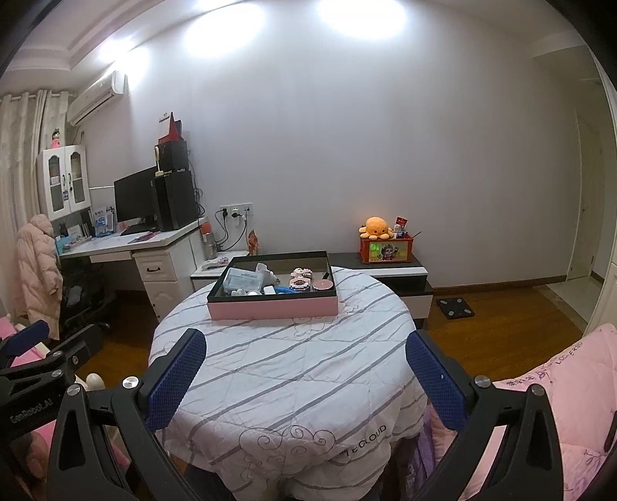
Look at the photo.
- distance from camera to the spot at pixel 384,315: 18.4 inches
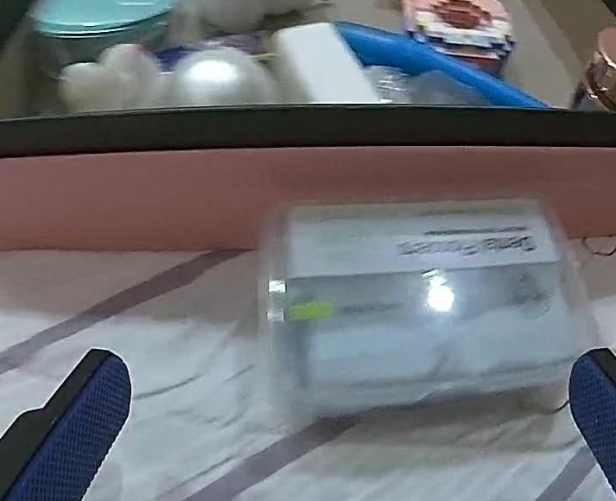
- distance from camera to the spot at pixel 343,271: 5.4 inches
